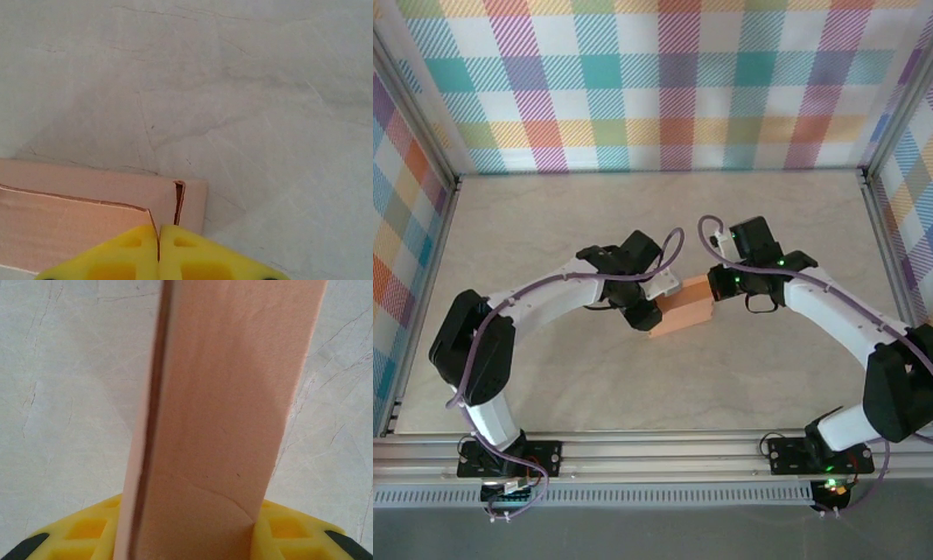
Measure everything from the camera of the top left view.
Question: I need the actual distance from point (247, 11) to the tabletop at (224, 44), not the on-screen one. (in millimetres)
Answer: 28 millimetres

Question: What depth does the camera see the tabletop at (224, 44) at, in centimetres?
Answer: 22.3 centimetres

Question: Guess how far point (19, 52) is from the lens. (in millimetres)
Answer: 247 millimetres

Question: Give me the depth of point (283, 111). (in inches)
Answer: 8.4 inches

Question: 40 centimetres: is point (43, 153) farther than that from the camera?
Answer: no

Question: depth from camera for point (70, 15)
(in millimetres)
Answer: 243 millimetres

